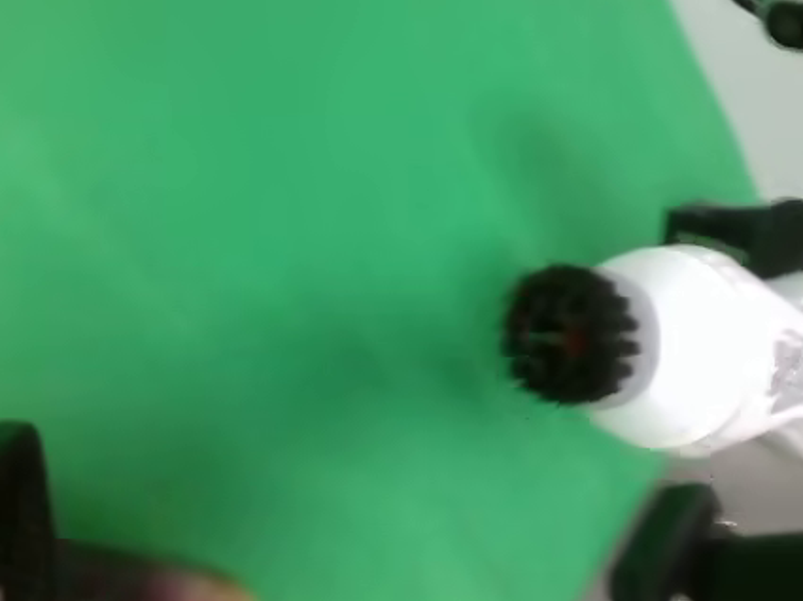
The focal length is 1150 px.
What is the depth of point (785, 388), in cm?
24.4
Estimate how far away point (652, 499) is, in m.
0.66
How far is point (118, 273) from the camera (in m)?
0.45
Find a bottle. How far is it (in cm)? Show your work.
Pixel: (686, 356)
Endpoints: (685, 454), (721, 255)
Apparent size = √((721 - 685)² + (454 - 255)²) = 202 px
Real size ≈ 4.2 cm
Distance from the camera = focal length · real size / apparent size = 1150 · 4.2 / 202 = 23.9 cm
